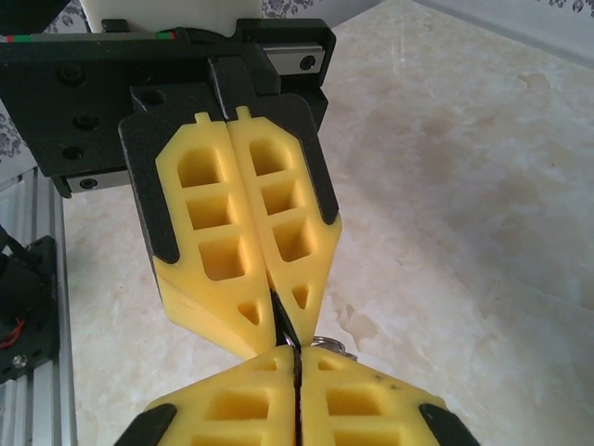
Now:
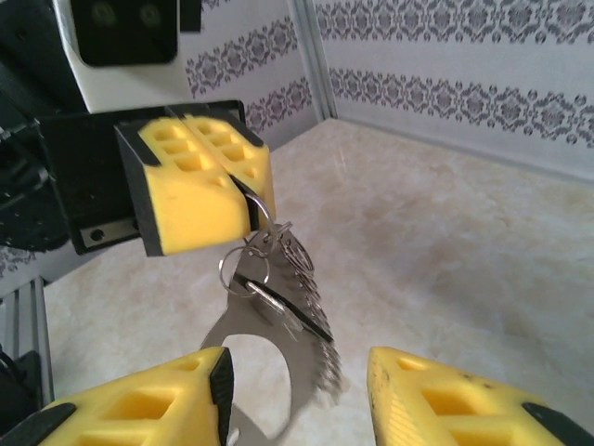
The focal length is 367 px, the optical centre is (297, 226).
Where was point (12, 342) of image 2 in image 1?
[31, 225]
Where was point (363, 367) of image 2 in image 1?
[395, 314]
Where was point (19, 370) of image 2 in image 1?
[35, 254]
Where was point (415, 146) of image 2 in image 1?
[503, 44]
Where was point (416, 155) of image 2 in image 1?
[502, 57]
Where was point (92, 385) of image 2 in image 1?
[104, 281]
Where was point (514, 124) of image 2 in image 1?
out of view
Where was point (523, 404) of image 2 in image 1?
on the gripper
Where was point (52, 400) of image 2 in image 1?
[66, 289]
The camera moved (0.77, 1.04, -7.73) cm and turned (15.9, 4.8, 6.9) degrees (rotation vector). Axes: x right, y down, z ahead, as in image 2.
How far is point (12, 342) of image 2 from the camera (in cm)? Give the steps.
Match in image 1: (31, 225)
Lens distortion: small
Corrected for the turn = (31, 225) rotated by (-15.9, -4.8, -6.9) degrees = (-27, 372)
Disparity in x = -27 - 12 = -39 px
Pixels from centre = -27 - 297 = -324 px
Depth = (focal length * move right - pixels from centre * move ahead) / disparity = (367 * 0.77 - (-324) * (-7.73)) / (-39) = (282.59 - 2504.52) / (-39) = -2221.93 / (-39) = 57.0 cm
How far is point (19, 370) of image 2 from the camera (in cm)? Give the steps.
Match in image 1: (35, 254)
Lens distortion: small
Corrected for the turn = (35, 254) rotated by (-15.9, -4.8, -6.9) degrees = (-26, 407)
Disparity in x = -26 - 19 = -45 px
Pixels from centre = -26 - 297 = -323 px
Depth = (focal length * move right - pixels from centre * move ahead) / disparity = (367 * 0.77 - (-323) * (-7.73)) / (-45) = (282.59 - 2496.79) / (-45) = -2214.2 / (-45) = 49.2 cm
